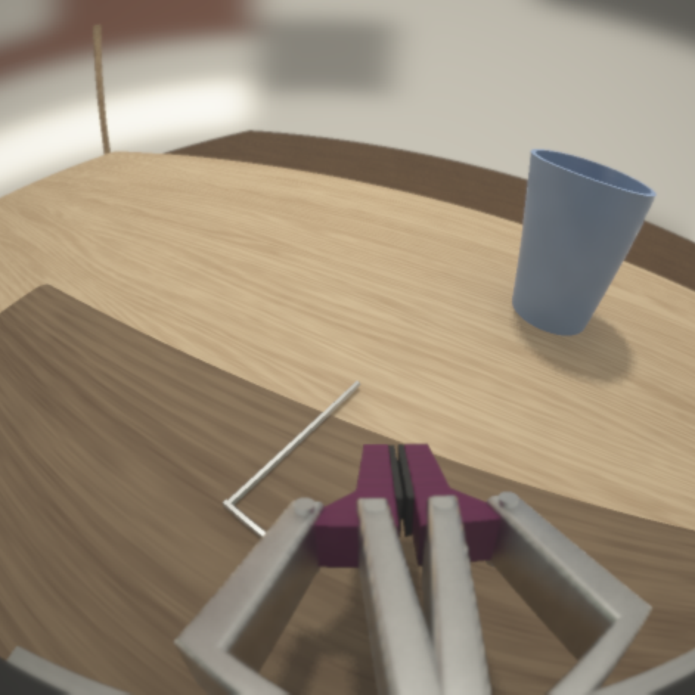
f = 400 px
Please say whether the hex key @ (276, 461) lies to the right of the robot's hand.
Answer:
no
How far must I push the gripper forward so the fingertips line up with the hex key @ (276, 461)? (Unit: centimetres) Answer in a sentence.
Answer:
Depth-wise, along the approach, the hex key @ (276, 461) lies in front of the fingers by 2.9 centimetres.
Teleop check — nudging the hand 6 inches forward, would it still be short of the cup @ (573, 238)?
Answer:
no
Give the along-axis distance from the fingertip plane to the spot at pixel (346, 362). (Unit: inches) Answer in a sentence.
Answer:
Along where the gripper points, the separation between its tips and the spot at pixel (346, 362) is 3.5 inches.
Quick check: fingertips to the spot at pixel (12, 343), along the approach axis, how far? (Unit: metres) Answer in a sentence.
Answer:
Projected onto the approach axis, the distance from the fingertips to the spot at pixel (12, 343) comes to 0.080 metres.
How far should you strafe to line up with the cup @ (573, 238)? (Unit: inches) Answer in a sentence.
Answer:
I need to move sideways to line up with the cup @ (573, 238), and the move is 4.0 inches to the right.
